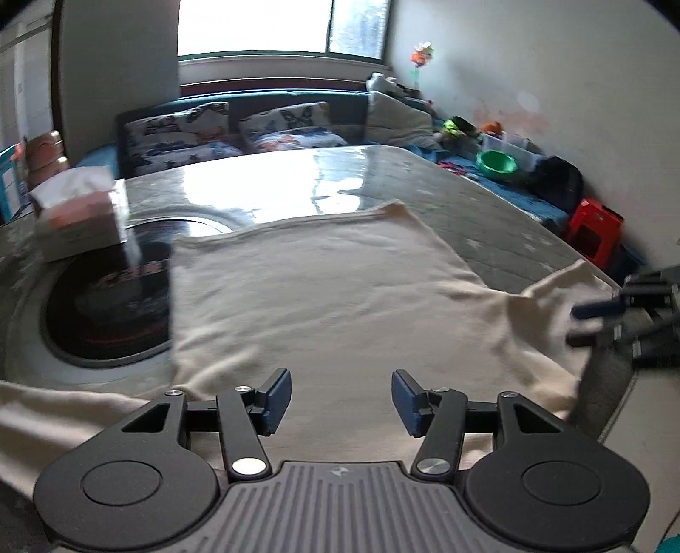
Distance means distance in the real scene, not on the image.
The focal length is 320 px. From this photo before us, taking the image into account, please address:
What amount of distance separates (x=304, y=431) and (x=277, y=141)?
1.738 m

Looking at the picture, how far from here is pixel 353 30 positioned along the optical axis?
2.228 m

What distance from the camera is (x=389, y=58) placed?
8.166ft

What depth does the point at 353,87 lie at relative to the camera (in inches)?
85.86

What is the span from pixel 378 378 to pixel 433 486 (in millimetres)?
151

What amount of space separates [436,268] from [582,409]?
195mm

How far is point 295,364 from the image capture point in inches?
7.99

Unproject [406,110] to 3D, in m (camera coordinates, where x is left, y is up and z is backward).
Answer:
(-0.474, 1.390, -2.016)

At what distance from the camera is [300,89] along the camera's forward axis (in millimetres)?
1819

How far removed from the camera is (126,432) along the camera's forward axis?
0.066 metres

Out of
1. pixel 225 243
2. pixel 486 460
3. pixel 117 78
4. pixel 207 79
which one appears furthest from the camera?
pixel 207 79

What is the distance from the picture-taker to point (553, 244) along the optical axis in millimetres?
417

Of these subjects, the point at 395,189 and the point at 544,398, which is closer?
the point at 544,398

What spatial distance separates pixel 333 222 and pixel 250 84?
209.7cm

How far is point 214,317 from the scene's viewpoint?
230mm

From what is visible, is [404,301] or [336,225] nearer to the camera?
[404,301]

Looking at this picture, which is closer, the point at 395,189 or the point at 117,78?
the point at 395,189

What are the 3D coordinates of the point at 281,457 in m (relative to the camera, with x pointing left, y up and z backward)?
(0.032, -0.083, -0.149)

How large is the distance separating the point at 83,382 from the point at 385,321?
0.795ft

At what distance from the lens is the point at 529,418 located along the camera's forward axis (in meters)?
0.075

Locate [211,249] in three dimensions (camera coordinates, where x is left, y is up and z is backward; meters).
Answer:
(0.135, 0.050, -0.302)

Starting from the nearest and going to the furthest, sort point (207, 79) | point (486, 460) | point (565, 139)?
point (486, 460)
point (565, 139)
point (207, 79)

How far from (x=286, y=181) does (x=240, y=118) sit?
5.049ft
